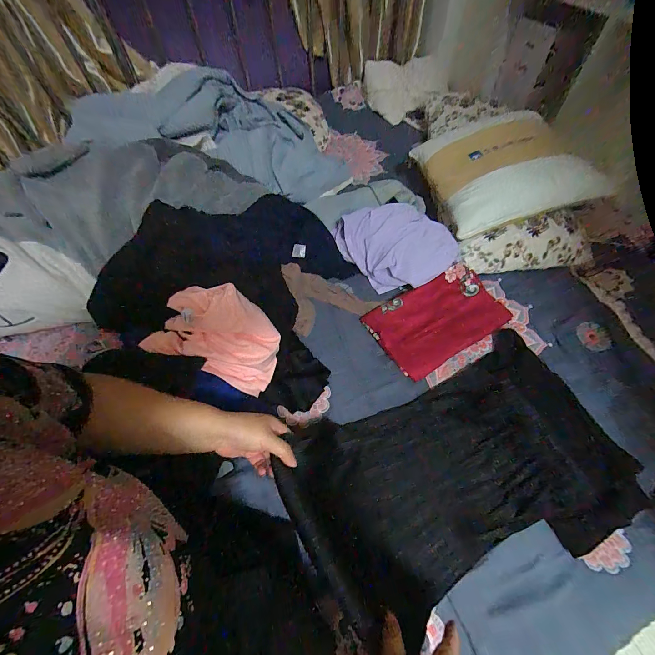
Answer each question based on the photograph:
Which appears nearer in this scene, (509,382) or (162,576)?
(162,576)

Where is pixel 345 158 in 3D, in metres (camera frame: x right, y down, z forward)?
(0.061, -0.586, 1.080)

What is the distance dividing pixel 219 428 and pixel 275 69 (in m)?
1.330

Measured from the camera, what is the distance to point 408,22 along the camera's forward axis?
1.197 meters

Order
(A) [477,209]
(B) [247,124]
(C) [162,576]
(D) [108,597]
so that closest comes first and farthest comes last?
1. (D) [108,597]
2. (C) [162,576]
3. (A) [477,209]
4. (B) [247,124]

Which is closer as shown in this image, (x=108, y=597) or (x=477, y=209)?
(x=108, y=597)

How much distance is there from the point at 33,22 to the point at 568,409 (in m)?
1.601

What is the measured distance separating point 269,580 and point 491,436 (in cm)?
40.0

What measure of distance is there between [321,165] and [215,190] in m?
0.434

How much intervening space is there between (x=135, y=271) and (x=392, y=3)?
1342 millimetres

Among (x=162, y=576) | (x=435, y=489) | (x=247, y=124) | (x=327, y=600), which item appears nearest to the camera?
(x=162, y=576)

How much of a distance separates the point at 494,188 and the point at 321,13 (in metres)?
0.898

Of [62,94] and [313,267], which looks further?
[62,94]

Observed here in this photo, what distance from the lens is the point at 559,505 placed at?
491mm

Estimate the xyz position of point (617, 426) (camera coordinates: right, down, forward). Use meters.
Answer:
(0.522, 0.178, 0.559)

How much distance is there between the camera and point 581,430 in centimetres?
50.0

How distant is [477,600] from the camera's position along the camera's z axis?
46.6cm

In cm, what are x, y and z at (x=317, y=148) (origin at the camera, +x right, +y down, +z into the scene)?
(-3.4, -62.3, 107.8)

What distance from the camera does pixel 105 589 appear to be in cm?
19.6

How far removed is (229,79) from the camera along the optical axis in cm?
95.5

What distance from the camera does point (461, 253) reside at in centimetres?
72.4

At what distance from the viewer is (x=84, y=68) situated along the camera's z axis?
963mm

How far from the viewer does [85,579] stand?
0.625ft
